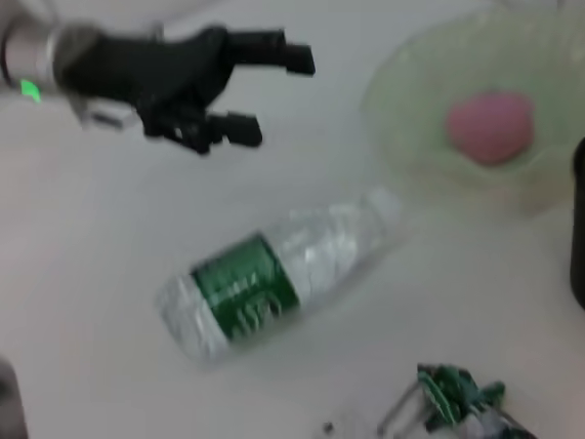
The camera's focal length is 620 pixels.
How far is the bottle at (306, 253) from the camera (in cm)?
41.0
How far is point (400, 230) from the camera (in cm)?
46.8
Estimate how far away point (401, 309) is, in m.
0.41
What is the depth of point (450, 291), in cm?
41.7
